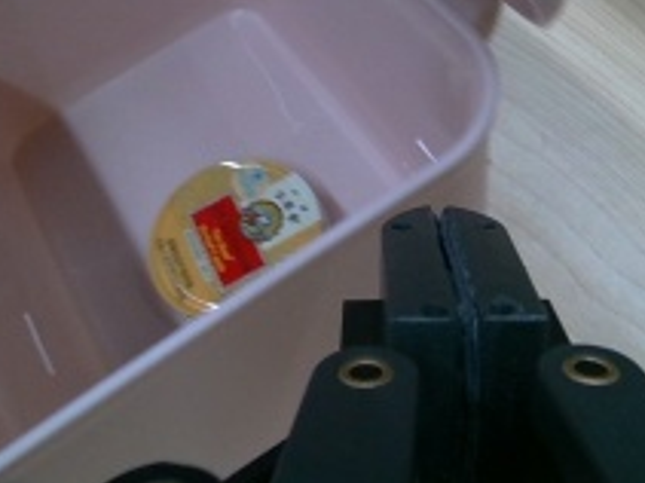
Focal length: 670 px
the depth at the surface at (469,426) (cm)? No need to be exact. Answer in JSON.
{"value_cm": 8}
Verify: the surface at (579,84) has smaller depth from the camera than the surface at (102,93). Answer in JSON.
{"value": true}
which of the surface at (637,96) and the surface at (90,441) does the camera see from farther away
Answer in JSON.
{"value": "surface at (637,96)"}
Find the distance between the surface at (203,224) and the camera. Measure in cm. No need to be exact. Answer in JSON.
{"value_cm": 27}
